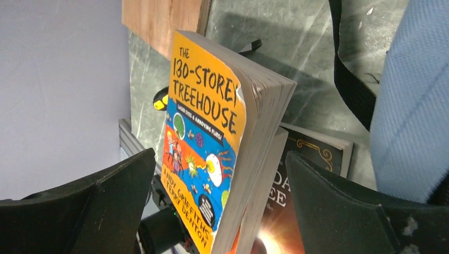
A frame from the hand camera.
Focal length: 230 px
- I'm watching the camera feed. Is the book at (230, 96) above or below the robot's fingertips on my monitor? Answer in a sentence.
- In the frame, the book at (230, 96) is above the robot's fingertips.
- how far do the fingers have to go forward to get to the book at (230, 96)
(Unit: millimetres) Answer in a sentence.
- Measured along the approach axis, the fingertips are short of the book at (230, 96) by 35 mm.
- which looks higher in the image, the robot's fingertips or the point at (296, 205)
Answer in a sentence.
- In the image, the robot's fingertips appear higher than the point at (296, 205).
